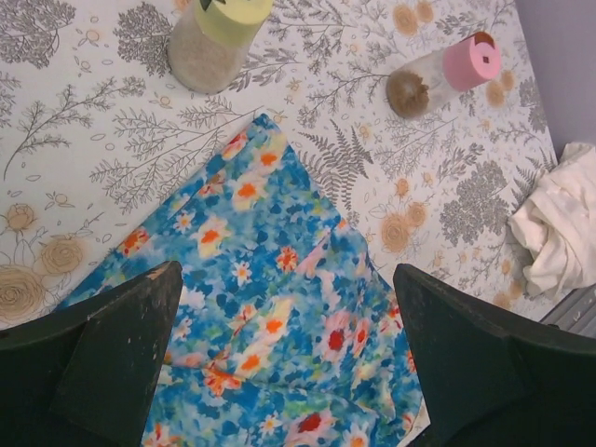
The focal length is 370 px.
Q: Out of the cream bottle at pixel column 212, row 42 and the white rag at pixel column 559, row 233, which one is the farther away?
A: Farther: the white rag
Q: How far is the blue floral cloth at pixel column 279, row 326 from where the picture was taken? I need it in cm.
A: It's roughly 34.4 centimetres from the lens.
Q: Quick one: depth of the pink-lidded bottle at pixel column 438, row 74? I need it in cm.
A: 37.2 centimetres or so.
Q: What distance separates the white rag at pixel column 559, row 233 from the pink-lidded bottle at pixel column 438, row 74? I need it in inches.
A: Estimated: 11.9 inches.
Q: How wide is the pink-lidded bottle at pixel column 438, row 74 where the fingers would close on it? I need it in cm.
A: Probably around 5.3 centimetres.
